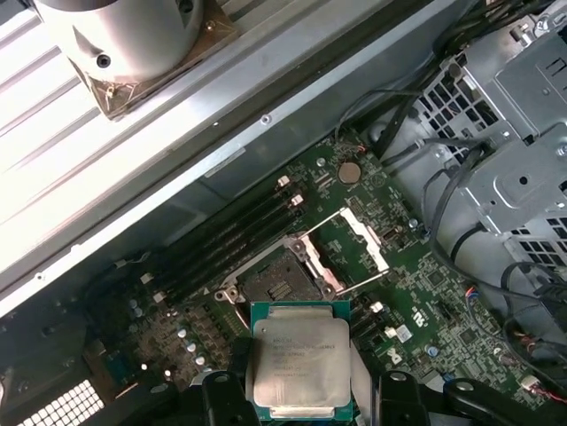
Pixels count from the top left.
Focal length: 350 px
depth reading for the cpu cover located at (x=365, y=240) = 0.32m
nearest pick (the surface at (x=389, y=58), the surface at (x=45, y=185)) = The surface at (x=389, y=58)
distance camera to the surface at (x=314, y=234) = 0.32m
the surface at (x=117, y=209) distance from lens = 0.18m
the surface at (x=80, y=370) range from camera = 0.28m
the surface at (x=397, y=313) depth (from camera) = 0.31m
viewer distance to the surface at (x=235, y=319) = 0.32m
Euclidean distance the cpu cover located at (x=365, y=240) to the surface at (x=314, y=234) = 0.05m
